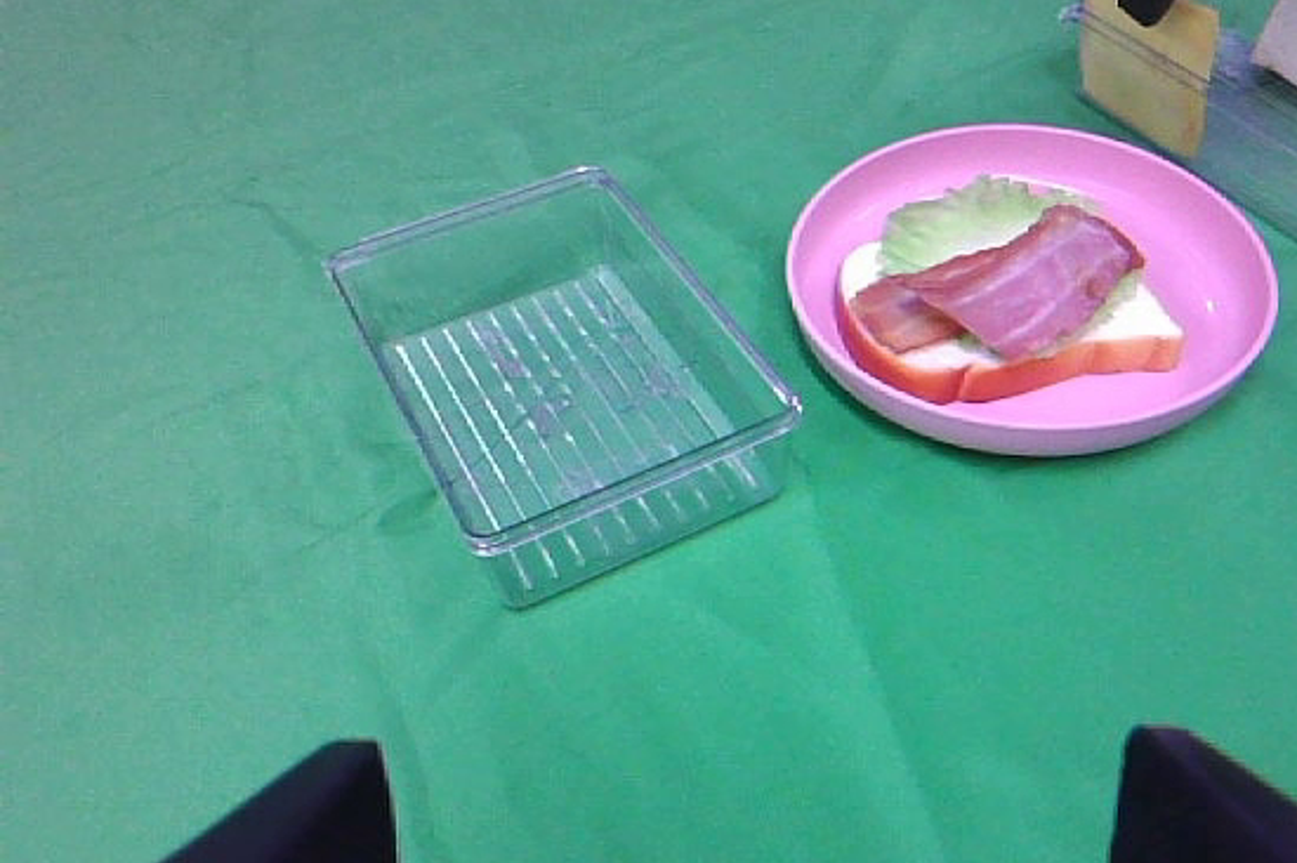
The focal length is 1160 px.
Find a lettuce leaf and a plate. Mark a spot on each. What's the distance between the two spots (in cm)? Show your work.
Lettuce leaf: at (977, 218), depth ≈ 54.0 cm
Plate: at (1213, 279), depth ≈ 52.9 cm
Difference in the image plane ≈ 10.8 cm
Depth difference = 54.0 - 52.9 = 1.1 cm
Total distance = √(difference in the image plane² + depth difference²) = √(10.8² + 1.1²) = 10.9 cm
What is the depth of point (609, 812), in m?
0.384
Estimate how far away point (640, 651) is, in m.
0.424
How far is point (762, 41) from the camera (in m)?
0.708
